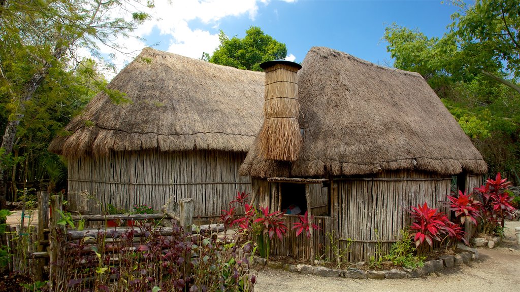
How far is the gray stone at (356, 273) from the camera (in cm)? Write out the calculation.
Edges: (344, 273), (366, 274)
Actual span ≈ 37.1 cm
Apparent span = √((366 - 344)² + (274 - 273)²) = 22 px
Focal length ≈ 350 px
Depth = focal length × actual span / apparent span = 350 × 37.1 / 22 = 590.2 cm
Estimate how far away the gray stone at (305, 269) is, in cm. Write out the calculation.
Edges: (297, 268), (312, 269)
Actual span ≈ 27.5 cm
Apparent span = √((312 - 297)² + (269 - 268)²) = 15 px
Depth = focal length × actual span / apparent span = 350 × 27.5 / 15 = 641.7 cm
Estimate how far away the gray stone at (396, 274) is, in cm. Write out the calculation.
Edges: (385, 274), (407, 273)
Actual span ≈ 36.7 cm
Apparent span = √((407 - 385)² + (274 - 273)²) = 22 px
Depth = focal length × actual span / apparent span = 350 × 36.7 / 22 = 583.9 cm
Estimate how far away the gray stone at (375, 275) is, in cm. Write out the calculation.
Edges: (366, 274), (385, 275)
Actual span ≈ 32.0 cm
Apparent span = √((385 - 366)² + (275 - 274)²) = 19 px
Depth = focal length × actual span / apparent span = 350 × 32.0 / 19 = 589.5 cm
